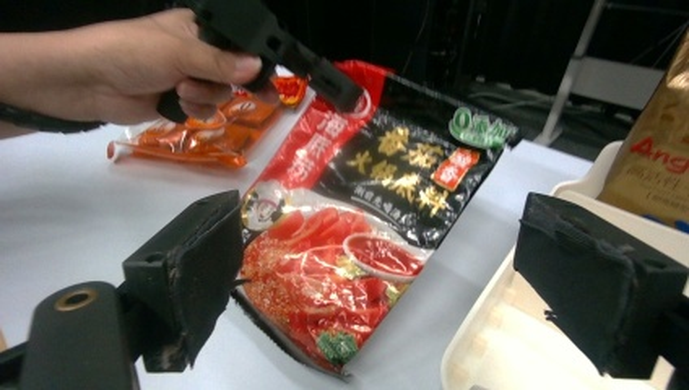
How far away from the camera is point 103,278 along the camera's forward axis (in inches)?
10.94

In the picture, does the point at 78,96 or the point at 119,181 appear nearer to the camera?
the point at 78,96

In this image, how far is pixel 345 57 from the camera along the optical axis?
168.6 centimetres

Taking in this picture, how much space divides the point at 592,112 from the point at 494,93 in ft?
1.646

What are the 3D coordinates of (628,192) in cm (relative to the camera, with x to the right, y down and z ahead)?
(19.9, -0.1, 24.5)

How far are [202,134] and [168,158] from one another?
4.7cm

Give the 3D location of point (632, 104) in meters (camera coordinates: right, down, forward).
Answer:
(1.138, -0.353, 1.379)

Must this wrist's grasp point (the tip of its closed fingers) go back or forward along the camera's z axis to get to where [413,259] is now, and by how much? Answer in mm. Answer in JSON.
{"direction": "forward", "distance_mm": 101}

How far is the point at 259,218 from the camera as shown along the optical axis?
0.250 m

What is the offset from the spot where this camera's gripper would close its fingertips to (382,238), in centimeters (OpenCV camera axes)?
(1.6, 2.1, 11.1)

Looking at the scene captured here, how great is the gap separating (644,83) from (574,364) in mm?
1569

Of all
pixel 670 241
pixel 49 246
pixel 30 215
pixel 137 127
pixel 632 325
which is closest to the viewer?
pixel 632 325

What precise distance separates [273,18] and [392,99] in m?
0.097

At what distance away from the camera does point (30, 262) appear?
29.2cm

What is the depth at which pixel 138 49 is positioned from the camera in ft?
0.739

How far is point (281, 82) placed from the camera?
55.2 cm

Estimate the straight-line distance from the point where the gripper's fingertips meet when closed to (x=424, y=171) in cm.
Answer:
13.1

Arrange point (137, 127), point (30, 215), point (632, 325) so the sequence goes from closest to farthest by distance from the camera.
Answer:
1. point (632, 325)
2. point (30, 215)
3. point (137, 127)

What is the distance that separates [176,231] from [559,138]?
192.4 centimetres

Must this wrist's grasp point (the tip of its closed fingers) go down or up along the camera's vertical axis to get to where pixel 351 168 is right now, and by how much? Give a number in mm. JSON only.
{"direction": "up", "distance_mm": 25}

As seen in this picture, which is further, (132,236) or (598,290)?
(132,236)

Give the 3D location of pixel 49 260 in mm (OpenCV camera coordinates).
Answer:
(-246, 55, 293)

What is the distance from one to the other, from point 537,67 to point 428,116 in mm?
2077

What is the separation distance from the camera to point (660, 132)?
21.9 cm

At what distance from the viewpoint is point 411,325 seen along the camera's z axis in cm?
24.5

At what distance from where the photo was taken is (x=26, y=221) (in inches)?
13.01
